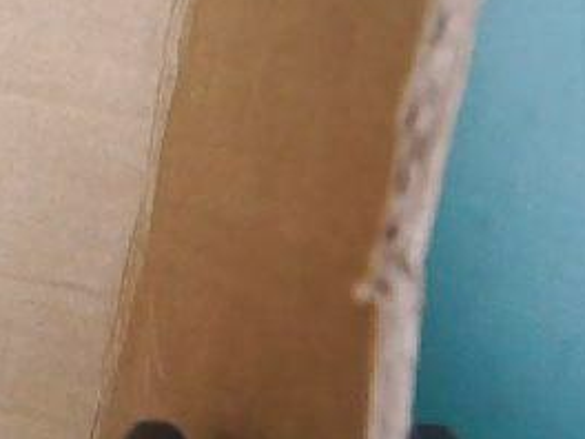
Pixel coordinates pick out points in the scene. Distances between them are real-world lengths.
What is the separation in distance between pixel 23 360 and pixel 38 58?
0.049 m

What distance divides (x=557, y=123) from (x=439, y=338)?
0.126ft

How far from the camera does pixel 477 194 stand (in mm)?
173

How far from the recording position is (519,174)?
17.3 cm

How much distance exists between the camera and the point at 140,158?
0.580 ft

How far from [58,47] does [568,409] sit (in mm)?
100

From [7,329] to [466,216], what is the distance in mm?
77

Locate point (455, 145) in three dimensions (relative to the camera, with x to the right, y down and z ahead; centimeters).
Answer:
(2.6, -1.2, 17.4)

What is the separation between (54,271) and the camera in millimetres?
178

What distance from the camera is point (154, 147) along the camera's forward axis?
17.6 cm

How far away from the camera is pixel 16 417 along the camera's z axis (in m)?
0.179

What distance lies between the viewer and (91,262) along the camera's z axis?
178 millimetres

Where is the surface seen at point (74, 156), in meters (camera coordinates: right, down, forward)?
(-0.036, -0.010, 0.178)

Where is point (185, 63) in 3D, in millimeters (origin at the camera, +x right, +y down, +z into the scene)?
(-16, -24, 167)

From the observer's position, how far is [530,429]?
17.3 cm

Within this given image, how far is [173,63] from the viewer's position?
17.5 centimetres
